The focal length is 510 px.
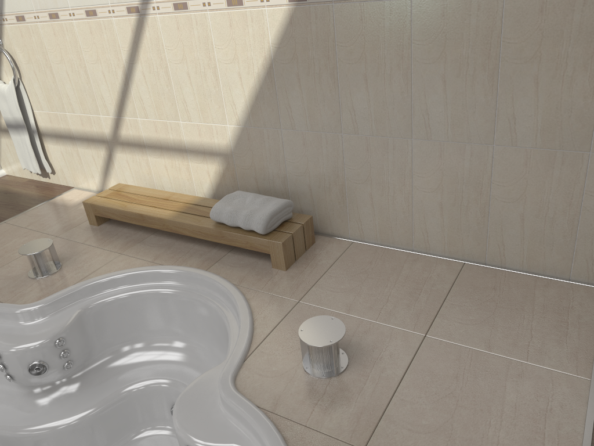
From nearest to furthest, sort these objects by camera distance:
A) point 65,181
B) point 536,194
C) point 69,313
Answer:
point 536,194 → point 69,313 → point 65,181

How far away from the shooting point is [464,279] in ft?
6.54

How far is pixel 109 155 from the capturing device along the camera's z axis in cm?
302

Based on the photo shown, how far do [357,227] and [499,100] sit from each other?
0.83 meters

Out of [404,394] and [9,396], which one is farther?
[9,396]

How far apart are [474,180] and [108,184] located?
7.21 feet

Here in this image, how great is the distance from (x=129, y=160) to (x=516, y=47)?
2.12 m

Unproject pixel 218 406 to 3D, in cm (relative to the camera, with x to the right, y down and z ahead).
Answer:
(-25, 58, 162)

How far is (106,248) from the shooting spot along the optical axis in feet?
8.38

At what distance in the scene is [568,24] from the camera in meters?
1.56

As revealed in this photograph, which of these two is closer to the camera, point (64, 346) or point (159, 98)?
point (64, 346)

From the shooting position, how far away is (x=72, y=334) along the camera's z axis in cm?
213

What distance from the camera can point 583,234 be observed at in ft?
5.96

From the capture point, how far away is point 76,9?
8.60ft

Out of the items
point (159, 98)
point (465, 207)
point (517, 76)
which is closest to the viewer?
point (517, 76)

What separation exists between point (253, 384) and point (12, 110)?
2568 millimetres

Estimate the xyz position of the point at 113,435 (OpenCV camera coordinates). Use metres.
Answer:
(-0.79, 0.92, 2.23)

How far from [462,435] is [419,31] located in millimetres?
1307

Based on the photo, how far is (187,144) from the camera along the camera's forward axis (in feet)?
8.68

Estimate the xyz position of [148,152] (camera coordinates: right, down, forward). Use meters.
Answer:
(-0.81, -0.39, 2.83)

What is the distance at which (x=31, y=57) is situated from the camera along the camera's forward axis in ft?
9.81

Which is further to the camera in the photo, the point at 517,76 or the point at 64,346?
the point at 64,346

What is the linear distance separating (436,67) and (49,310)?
1.82 m
